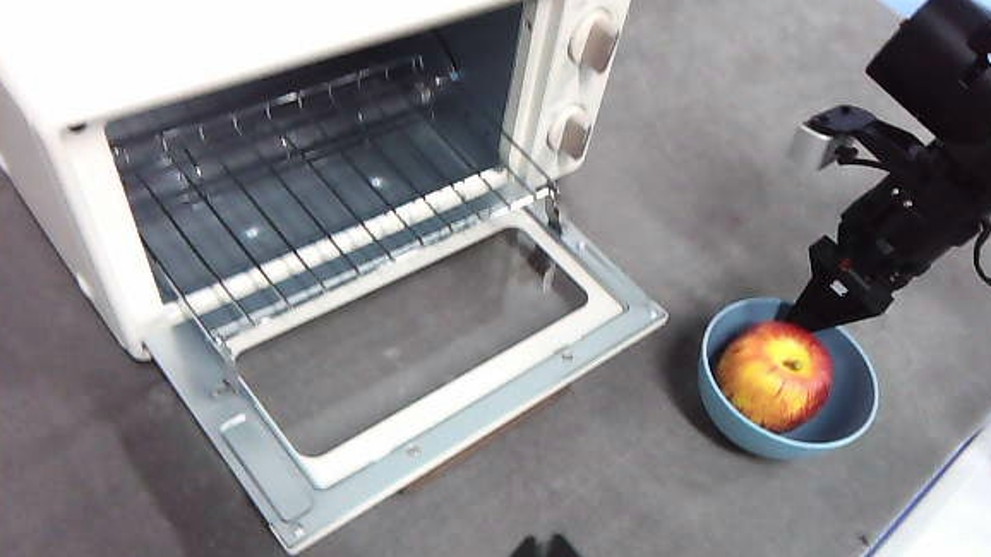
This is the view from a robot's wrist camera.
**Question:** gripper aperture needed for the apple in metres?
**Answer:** 0.069

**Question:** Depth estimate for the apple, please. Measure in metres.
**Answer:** 0.504

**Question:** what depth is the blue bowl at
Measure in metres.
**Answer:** 0.527

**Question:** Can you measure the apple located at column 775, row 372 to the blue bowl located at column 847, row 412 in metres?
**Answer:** 0.065

